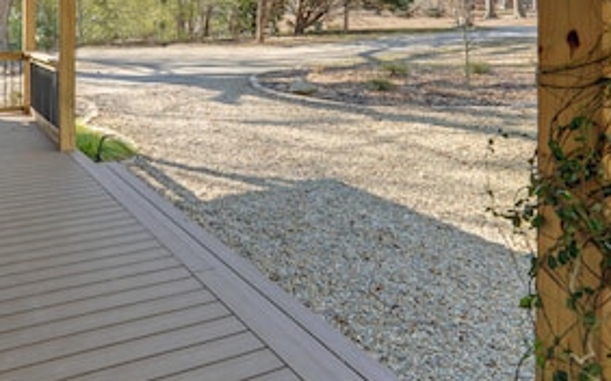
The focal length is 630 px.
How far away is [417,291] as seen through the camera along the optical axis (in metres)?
3.81

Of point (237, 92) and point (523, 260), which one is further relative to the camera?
point (237, 92)

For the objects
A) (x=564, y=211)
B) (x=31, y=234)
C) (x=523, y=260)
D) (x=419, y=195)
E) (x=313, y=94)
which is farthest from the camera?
(x=313, y=94)

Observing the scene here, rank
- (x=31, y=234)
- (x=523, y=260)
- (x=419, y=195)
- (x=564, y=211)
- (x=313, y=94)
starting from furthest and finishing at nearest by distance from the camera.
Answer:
(x=313, y=94), (x=419, y=195), (x=523, y=260), (x=31, y=234), (x=564, y=211)

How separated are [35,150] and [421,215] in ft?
12.9

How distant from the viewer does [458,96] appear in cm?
1003

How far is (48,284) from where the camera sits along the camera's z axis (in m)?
3.15

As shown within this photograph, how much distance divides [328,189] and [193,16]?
17.5 m

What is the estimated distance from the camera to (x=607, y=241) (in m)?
1.19

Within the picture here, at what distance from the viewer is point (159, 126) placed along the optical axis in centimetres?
904

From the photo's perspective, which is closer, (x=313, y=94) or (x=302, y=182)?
(x=302, y=182)

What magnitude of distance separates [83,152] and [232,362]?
14.9 feet

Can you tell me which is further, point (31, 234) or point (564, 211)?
point (31, 234)

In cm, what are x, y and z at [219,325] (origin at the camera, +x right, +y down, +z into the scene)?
(-39, 59, 284)

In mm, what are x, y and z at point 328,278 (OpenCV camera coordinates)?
(123, 519, 3898)

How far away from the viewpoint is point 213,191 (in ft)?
19.2

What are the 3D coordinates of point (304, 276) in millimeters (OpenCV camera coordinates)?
(-21, 508, 3903)

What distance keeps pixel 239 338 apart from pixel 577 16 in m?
1.95

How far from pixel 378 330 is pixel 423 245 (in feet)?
4.80

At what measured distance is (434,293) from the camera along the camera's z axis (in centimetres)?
381

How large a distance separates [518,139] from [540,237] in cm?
703

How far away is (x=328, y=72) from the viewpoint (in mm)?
13062

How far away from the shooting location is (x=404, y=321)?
3.40 m
